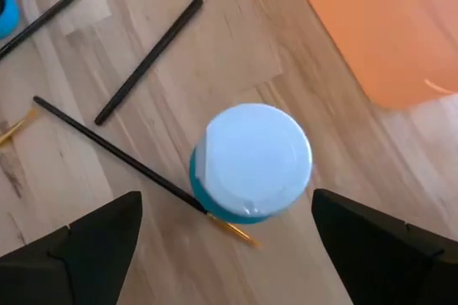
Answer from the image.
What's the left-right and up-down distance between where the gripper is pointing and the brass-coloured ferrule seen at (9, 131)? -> 13.0 cm left, 0.9 cm up
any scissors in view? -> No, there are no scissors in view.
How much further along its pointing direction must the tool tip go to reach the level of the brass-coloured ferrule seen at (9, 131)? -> About 6.4 cm
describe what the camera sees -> A gripper's two dark fingers are over a wood-grain surface with a teal, white-topped round container, some slim black-handled brushes and part of a flat orange item.
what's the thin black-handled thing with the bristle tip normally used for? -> Applying paint
